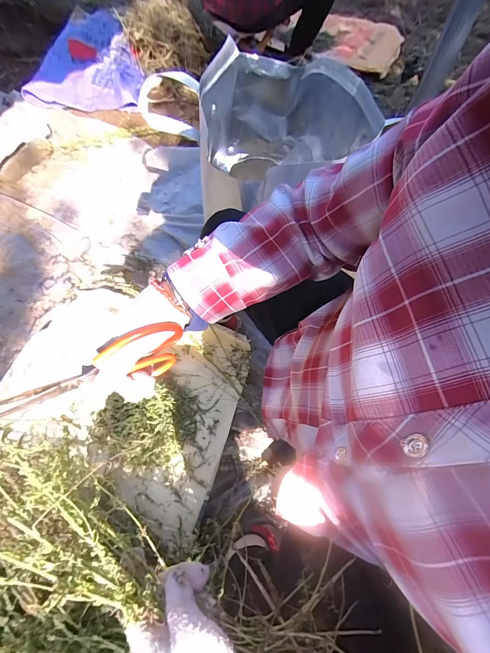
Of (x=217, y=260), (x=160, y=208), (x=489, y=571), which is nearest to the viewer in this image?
(x=489, y=571)

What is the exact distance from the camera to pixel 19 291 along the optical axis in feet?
3.077

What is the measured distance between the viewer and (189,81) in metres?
0.605

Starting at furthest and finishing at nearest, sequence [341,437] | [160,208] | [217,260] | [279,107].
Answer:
[160,208], [279,107], [217,260], [341,437]

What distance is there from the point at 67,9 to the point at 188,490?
2216mm

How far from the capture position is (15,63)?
1453 millimetres

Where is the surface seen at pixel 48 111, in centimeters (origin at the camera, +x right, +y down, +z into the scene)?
(-81.8, -88.9, 127.2)

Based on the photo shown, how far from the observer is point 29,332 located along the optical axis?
889 mm

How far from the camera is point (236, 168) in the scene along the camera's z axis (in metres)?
0.903

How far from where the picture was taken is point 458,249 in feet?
0.529

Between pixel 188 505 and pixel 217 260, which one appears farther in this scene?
pixel 188 505

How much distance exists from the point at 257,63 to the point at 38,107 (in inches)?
45.81

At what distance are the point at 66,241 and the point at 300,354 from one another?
985 mm

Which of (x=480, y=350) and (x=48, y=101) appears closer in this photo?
(x=480, y=350)

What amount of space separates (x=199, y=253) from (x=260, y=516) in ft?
1.964

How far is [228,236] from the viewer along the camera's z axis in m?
0.326

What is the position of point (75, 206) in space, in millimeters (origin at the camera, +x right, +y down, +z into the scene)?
(-613, -432, 1094)

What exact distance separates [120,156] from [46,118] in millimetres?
384

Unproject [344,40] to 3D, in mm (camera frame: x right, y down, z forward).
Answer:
(566, -1630, 1762)

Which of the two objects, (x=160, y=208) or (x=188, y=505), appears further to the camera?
(x=160, y=208)

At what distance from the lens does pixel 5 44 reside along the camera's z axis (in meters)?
1.453

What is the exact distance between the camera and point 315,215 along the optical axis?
0.300 metres

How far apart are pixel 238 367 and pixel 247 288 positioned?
43.5cm
